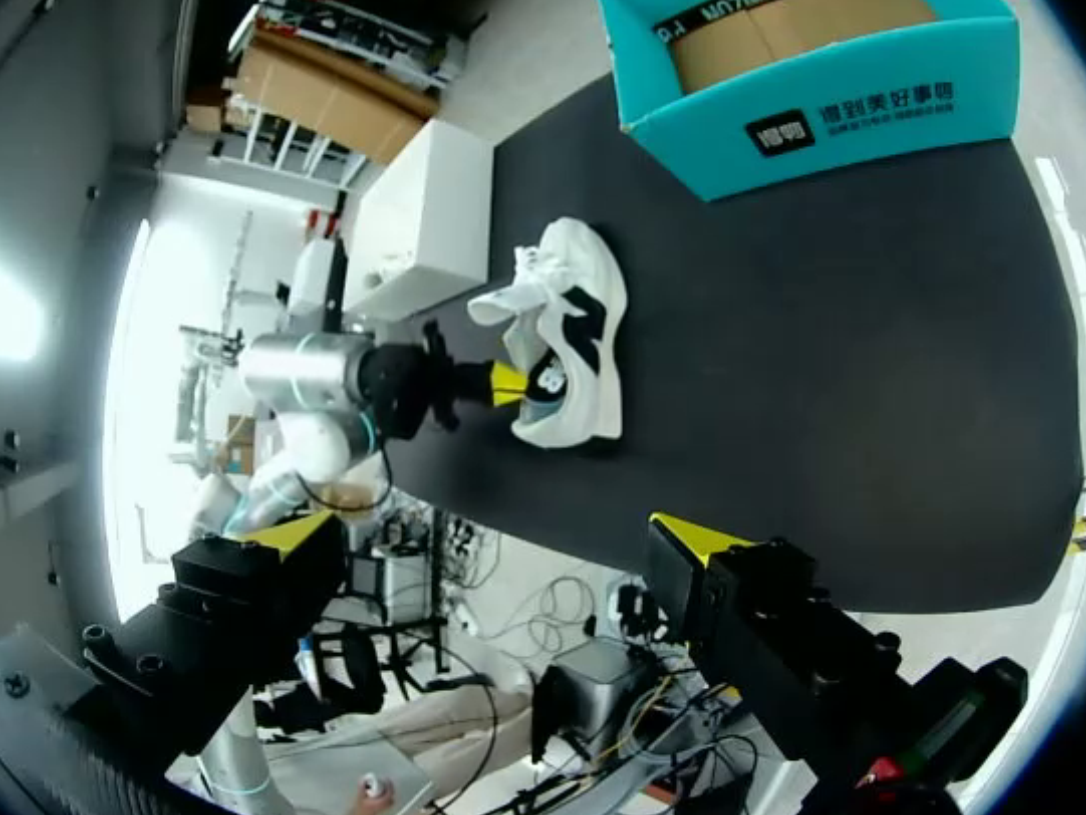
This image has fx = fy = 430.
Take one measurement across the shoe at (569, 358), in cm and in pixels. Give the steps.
Actual size ≈ 24.0 cm
Edges: (528, 247), (597, 433)
Size in the image = √((597 - 528)² + (433 - 247)²) = 198 px
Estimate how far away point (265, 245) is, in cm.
463.1
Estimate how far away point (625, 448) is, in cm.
46.3
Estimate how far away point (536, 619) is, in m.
1.516
